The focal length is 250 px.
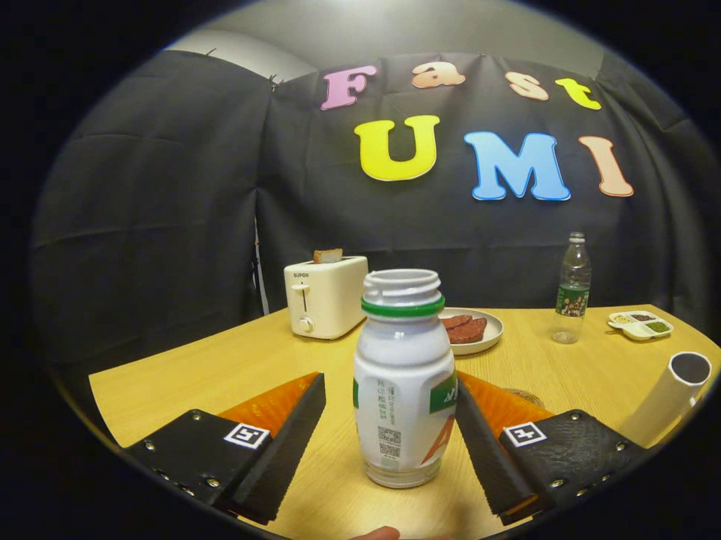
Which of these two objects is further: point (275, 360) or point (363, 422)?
point (275, 360)

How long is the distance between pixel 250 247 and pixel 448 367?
36.63 inches

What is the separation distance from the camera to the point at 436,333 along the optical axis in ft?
0.338

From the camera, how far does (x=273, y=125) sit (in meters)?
0.830

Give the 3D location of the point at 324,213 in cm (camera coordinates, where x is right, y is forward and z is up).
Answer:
(-13.0, 85.3, 23.1)

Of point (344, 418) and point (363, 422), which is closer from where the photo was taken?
point (363, 422)

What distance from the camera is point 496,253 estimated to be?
686 mm

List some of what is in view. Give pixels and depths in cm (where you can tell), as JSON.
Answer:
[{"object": "cup", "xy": [672, 394]}, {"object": "small disc", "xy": [526, 395]}, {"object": "bottle", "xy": [403, 379], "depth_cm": 9.5}]

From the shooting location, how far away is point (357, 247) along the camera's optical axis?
84.4 centimetres

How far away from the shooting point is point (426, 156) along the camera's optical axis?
2.465 ft

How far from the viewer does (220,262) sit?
78.0cm

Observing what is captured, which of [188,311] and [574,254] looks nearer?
[574,254]

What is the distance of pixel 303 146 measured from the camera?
860 mm

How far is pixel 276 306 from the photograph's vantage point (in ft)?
3.127

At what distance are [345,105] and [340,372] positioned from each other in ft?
3.670

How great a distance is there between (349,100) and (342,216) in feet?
2.124

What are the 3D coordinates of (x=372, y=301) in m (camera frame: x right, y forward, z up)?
(0.005, 0.104, -0.015)

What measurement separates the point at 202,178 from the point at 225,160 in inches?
4.92
